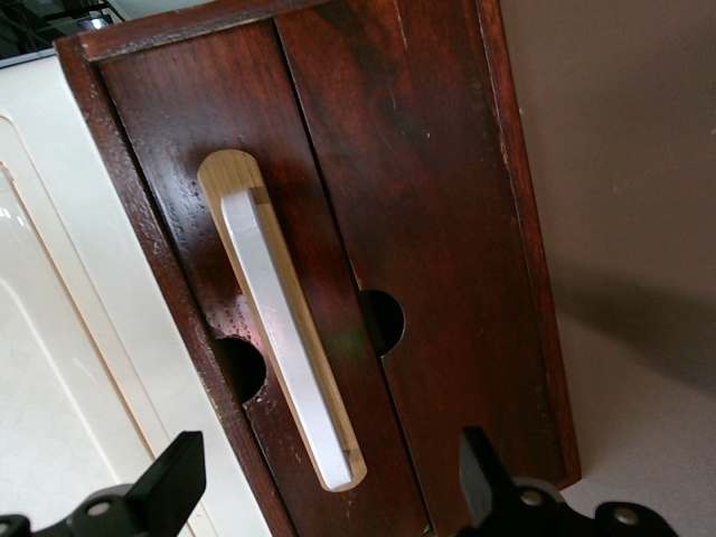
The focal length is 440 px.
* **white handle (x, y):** (284, 336)
